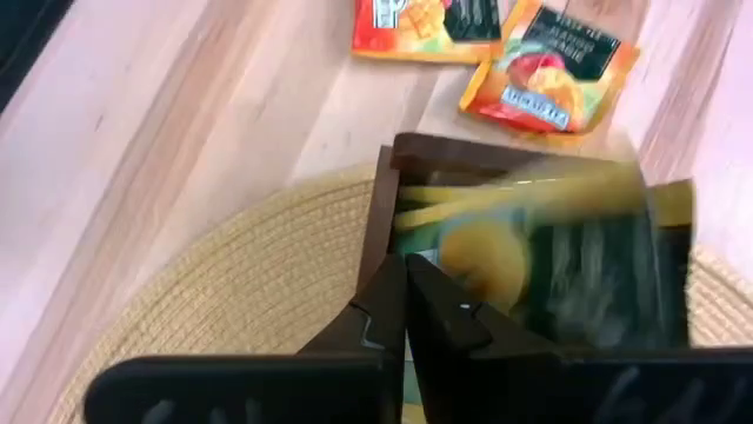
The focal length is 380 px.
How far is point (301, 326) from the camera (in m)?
0.165
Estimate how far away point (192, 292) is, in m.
0.167
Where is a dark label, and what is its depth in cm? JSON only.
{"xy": [586, 47], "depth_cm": 19.0}
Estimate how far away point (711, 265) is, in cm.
17.4
